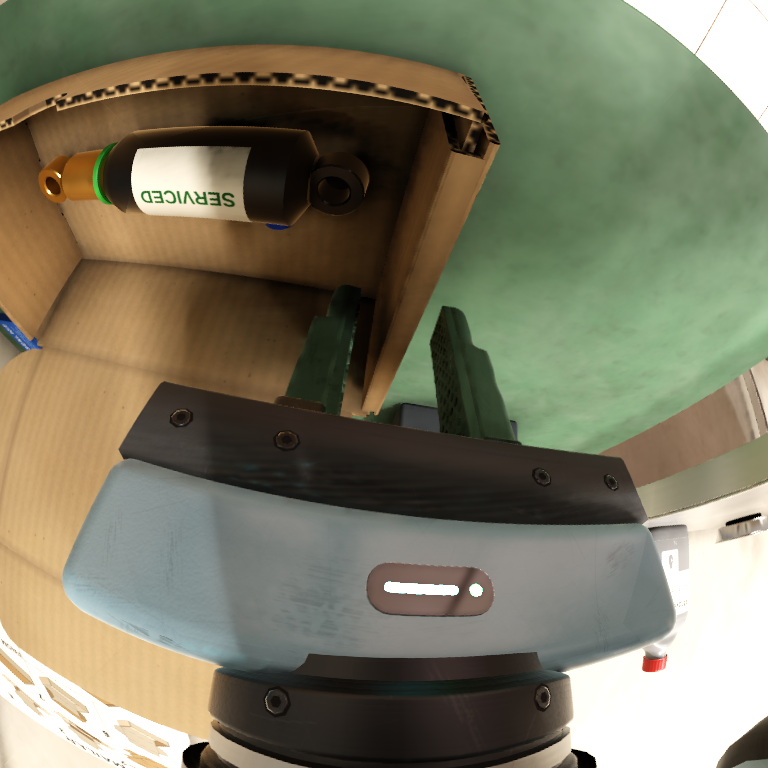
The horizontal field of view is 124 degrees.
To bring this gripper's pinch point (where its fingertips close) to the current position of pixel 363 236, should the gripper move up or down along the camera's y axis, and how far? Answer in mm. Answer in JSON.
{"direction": "up", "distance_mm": 43}

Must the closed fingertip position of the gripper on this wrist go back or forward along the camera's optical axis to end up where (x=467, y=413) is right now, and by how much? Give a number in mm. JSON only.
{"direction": "back", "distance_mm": 54}

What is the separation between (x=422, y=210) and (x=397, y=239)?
54mm

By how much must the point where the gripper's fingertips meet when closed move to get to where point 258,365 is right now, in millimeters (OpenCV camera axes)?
(-71, 20, 26)

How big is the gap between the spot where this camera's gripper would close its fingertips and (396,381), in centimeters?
14.6

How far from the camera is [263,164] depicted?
0.098 metres

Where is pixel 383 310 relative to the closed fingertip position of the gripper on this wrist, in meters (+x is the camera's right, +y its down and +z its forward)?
(-0.006, 0.001, -0.016)

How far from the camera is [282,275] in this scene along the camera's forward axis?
192mm

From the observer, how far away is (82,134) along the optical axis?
0.323ft

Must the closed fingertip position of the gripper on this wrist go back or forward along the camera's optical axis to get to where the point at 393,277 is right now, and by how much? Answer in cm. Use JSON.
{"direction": "back", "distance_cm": 3.2}

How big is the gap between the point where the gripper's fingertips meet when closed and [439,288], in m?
0.056

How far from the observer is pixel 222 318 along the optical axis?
0.596ft

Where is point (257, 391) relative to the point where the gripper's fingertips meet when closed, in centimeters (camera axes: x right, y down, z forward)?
(-7.0, 3.3, 2.1)

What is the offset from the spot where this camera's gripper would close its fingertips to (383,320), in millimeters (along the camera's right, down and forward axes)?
(-6, 6, -24)

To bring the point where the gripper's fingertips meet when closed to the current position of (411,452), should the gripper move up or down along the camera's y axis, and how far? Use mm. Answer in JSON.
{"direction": "down", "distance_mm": 42}

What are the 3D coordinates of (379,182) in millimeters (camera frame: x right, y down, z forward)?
(-2, -86, 135)

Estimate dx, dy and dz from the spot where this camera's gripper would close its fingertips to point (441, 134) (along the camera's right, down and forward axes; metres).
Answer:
(0.008, -0.028, -0.083)

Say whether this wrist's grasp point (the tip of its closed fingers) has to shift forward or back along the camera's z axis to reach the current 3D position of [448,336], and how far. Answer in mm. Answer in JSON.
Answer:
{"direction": "back", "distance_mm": 22}

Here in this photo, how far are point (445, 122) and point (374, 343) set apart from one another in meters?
0.095

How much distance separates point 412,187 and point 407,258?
0.039 m
